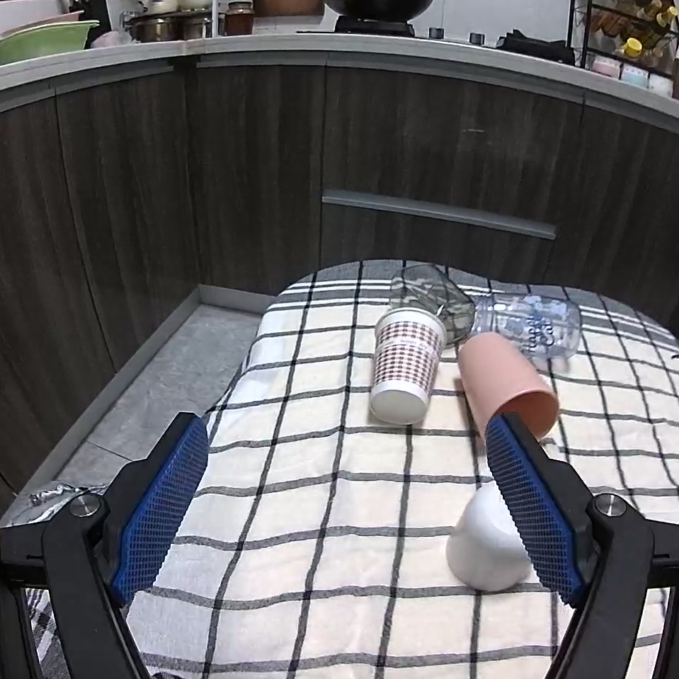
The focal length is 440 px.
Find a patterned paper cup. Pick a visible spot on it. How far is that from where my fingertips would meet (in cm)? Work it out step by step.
Where the fingertips would meet: pixel (346, 417), depth ≈ 13.1 cm
Patterned paper cup: pixel (408, 335), depth ≈ 39.0 cm
Forward = object depth − fingertip depth = 39.0 − 13.1 = 25.9 cm
Right of the fingertips ≈ 5.6 cm
Down from the fingertips ≈ -0.6 cm
Total distance = √(forward² + right² + down²) = √(25.9² + 5.6² + (-0.6)²) = 26.5 cm
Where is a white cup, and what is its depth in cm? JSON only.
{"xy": [487, 556], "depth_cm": 22.8}
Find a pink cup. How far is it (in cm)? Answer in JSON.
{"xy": [499, 380], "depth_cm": 34.6}
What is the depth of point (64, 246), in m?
0.70
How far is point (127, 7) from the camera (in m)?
1.12
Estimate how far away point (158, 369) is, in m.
1.10
